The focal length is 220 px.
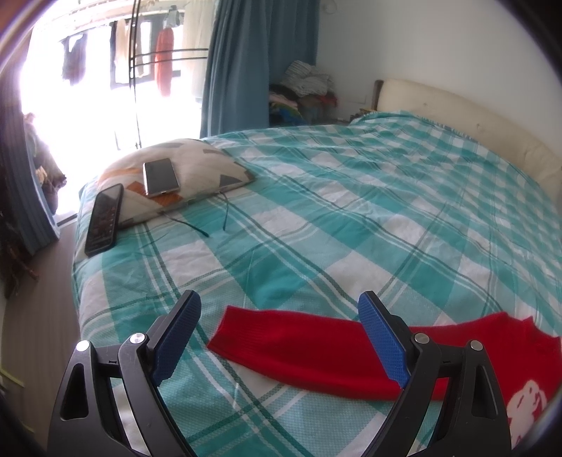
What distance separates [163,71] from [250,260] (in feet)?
7.073

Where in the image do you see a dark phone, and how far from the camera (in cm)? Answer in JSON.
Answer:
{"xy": [104, 220], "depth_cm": 30.9}

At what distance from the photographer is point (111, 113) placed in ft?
4.279

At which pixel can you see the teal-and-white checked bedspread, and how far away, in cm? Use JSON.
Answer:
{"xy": [351, 211], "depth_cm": 41.8}

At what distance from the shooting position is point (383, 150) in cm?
88.4

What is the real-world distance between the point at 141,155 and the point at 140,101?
5.196 feet

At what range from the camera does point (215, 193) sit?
46.8 centimetres

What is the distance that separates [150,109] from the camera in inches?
59.09

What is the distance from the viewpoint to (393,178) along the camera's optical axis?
23.63 inches

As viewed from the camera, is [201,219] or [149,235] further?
[201,219]

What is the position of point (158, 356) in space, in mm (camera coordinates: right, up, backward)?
(-44, -45, -61)

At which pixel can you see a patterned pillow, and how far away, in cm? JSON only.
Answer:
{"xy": [197, 165], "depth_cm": 48.1}

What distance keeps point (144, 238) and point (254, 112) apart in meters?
1.608

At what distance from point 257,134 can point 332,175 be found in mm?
476

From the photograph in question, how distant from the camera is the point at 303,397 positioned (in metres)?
0.163

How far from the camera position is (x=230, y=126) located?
155.8cm

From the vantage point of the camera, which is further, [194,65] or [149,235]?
[194,65]

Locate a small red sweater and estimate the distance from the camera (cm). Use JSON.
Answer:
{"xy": [309, 348], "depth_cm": 20.2}

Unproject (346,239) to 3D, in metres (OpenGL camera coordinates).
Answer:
(0.113, -0.010, -0.349)

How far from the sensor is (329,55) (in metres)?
1.649

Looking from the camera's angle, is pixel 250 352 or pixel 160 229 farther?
pixel 160 229
